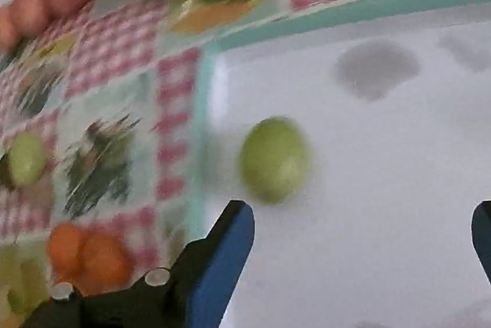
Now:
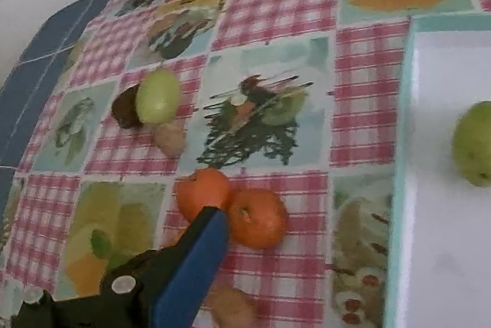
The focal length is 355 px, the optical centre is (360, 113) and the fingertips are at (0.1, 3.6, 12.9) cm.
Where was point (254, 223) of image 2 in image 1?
[102, 267]
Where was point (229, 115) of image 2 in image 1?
[80, 165]
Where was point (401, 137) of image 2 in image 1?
[194, 168]
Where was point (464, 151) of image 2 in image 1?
[246, 174]
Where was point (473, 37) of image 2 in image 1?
[273, 46]
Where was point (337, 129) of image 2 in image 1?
[161, 162]
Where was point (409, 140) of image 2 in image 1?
[205, 169]
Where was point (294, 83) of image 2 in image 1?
[126, 123]
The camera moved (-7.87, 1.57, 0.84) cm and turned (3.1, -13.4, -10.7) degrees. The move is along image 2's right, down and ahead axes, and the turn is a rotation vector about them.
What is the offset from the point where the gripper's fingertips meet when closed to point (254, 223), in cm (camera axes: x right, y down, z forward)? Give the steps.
Match in image 1: (102, 267)
Lens distortion: too large to triangulate
Depth ≈ 18.6 cm
Right of the camera ≈ -5.9 cm
Down from the camera ≈ 6.2 cm
From the fingertips = (right, down, depth) − fingertips = (-5.9, 6.2, 18.6) − (0.1, 3.6, 12.9) = (-6.0, 2.6, 5.7) cm
Would closing now pinch that exact spot? no
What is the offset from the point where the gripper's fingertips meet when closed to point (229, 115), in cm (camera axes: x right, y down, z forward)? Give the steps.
Match in image 1: (80, 165)
Lens distortion: too large to triangulate
Depth ≈ 27.1 cm
Right of the camera ≈ -10.5 cm
Down from the camera ≈ 0.2 cm
From the fingertips = (right, down, depth) − fingertips = (-10.5, 0.2, 27.1) − (0.1, 3.6, 12.9) = (-10.6, -3.4, 14.2) cm
Would closing now pinch that exact spot? no
